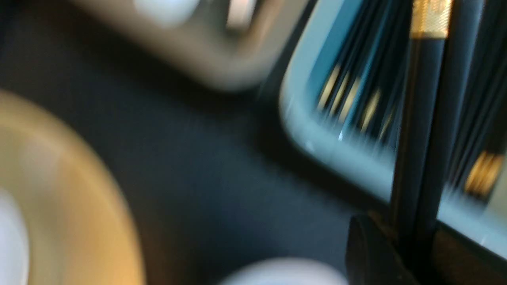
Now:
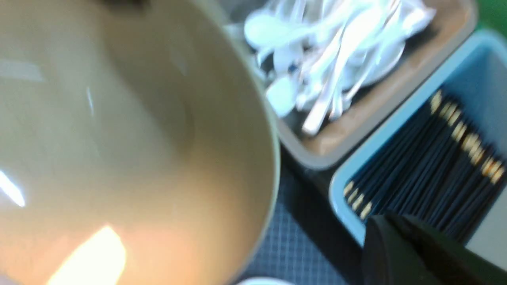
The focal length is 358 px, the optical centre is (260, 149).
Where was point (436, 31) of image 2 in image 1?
out of view
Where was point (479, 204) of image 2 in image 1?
out of view
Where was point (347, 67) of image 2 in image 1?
out of view
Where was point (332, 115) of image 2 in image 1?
out of view
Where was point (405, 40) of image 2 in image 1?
out of view
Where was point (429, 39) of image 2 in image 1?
out of view
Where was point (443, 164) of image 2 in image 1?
out of view
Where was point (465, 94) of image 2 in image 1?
out of view
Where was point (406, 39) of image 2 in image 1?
out of view
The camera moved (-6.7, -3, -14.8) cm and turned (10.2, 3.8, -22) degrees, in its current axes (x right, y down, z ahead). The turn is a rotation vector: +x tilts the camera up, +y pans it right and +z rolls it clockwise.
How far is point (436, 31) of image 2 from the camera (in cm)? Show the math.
Match in image 1: out of view, so can't triangulate
Depth ≈ 47.4 cm
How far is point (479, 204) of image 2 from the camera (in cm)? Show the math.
Match in image 1: out of view, so can't triangulate
Depth ≈ 50.2 cm
